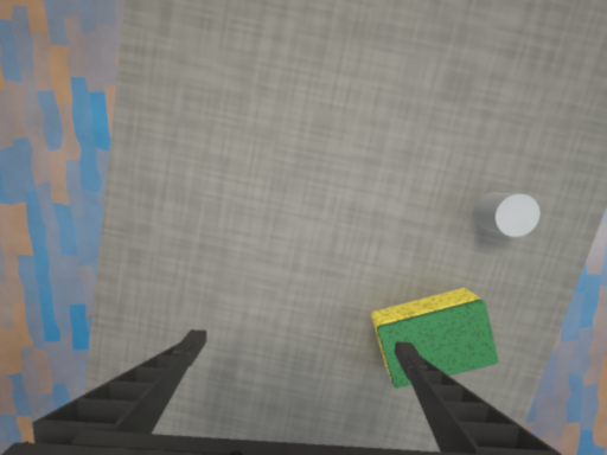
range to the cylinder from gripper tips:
18.1 cm
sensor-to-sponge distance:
23.7 cm
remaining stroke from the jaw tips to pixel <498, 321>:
9.6 cm
